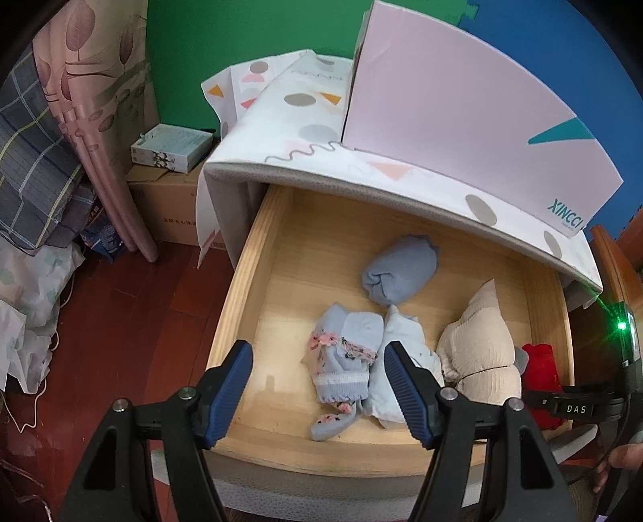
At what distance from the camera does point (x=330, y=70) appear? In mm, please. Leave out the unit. 261
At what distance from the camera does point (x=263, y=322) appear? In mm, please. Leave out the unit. 235
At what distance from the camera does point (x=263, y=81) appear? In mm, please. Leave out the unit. 299
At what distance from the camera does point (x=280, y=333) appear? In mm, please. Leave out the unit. 233
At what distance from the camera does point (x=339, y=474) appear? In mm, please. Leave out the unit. 121
